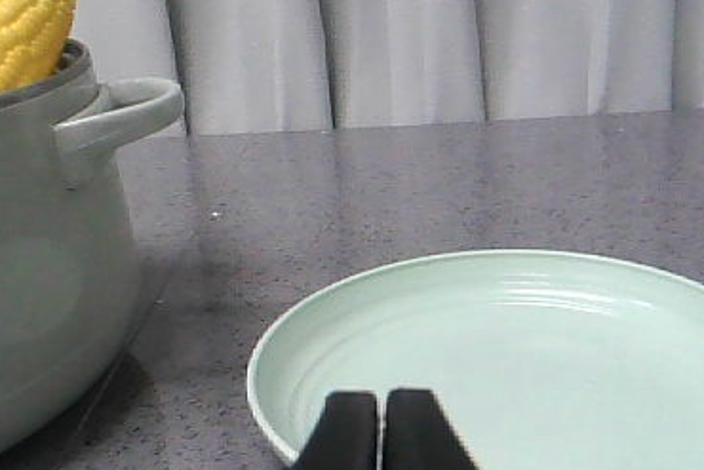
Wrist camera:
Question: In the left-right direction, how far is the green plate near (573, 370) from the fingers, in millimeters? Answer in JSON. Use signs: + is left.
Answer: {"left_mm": -79}

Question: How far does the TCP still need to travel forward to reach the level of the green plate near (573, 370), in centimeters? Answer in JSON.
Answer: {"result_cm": 22.7}

